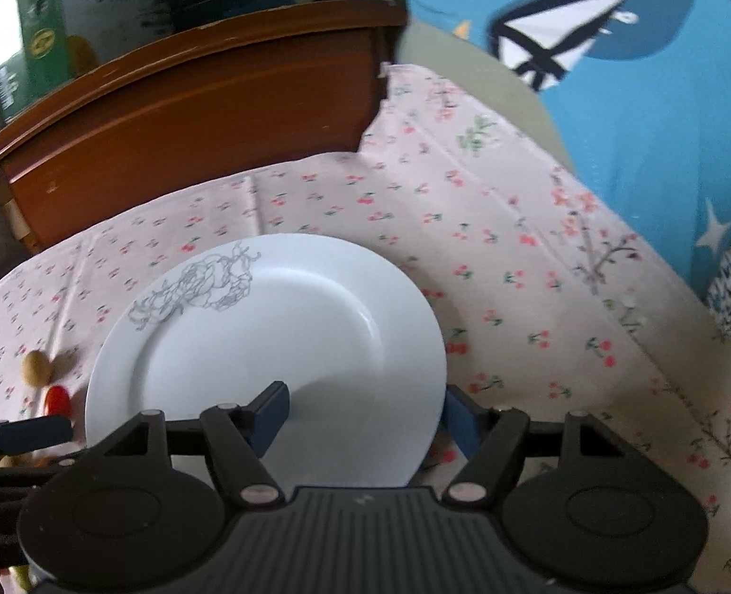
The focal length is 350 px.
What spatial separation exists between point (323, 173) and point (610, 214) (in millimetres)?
258

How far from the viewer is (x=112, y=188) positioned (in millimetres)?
291

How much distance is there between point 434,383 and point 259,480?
9.1 cm

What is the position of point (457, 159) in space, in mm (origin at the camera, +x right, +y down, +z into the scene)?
(65, -96, 228)

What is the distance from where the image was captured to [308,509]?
0.169ft

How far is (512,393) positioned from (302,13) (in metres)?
0.323

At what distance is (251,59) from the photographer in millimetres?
252

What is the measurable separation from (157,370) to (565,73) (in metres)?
0.253

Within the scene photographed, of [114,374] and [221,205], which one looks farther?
[221,205]

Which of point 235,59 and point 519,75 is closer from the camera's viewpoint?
point 519,75

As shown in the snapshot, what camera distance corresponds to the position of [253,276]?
22.1 cm

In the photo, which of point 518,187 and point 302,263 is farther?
point 302,263

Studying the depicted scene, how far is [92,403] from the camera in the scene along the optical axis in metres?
0.138

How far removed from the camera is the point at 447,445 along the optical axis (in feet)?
0.430

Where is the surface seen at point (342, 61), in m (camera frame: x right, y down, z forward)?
(-0.021, -0.222, 0.280)

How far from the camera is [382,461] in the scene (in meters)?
0.123

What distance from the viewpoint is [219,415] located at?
0.089 meters
